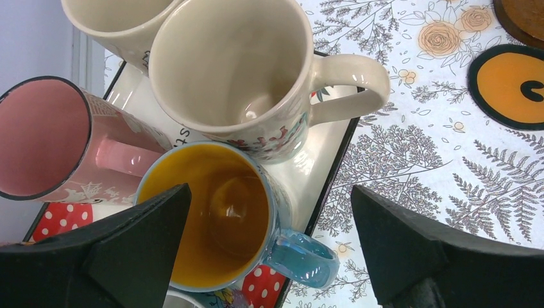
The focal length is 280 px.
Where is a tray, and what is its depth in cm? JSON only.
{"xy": [305, 174], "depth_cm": 26.4}
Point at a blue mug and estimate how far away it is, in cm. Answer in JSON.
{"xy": [238, 237], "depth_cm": 25.4}
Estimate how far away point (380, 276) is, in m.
0.110
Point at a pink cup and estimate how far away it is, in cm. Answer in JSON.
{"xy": [57, 119], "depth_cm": 21.2}
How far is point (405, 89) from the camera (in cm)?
27.0
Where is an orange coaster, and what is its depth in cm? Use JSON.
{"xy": [507, 67], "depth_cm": 25.8}
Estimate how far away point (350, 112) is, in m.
0.195
